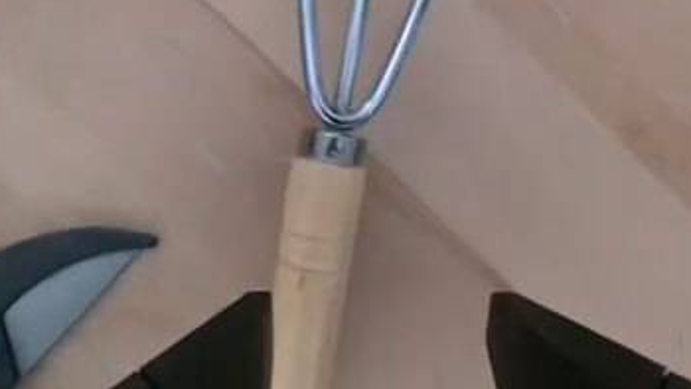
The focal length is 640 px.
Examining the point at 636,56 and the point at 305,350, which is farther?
the point at 636,56

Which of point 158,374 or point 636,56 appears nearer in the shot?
point 158,374

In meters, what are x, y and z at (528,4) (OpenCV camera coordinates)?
(0.046, -0.047, 0.163)

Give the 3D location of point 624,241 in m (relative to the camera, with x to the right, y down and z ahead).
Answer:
(0.072, 0.012, 0.166)

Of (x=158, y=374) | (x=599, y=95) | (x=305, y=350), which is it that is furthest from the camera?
(x=599, y=95)

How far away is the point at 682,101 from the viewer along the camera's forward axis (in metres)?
0.167

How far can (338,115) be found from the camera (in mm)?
144

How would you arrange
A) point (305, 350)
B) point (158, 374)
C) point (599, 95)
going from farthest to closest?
point (599, 95)
point (305, 350)
point (158, 374)

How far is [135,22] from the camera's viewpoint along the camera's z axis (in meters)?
0.155

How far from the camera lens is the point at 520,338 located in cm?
9.0

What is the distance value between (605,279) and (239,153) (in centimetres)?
9.9

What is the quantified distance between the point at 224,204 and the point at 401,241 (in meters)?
0.045

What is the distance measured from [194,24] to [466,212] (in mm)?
82

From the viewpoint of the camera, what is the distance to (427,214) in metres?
0.162

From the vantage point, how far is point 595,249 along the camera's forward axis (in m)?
0.165

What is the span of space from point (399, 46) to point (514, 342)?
8.3 cm

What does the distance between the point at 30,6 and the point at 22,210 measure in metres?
0.049

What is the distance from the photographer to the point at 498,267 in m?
0.163

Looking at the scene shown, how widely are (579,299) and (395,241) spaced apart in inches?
1.97

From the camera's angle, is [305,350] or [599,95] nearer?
[305,350]

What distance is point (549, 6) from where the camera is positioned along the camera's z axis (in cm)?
16.3

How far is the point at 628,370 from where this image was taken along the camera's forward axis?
0.246ft

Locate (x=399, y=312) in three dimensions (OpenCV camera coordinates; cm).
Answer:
(1.4, 3.0, 16.1)
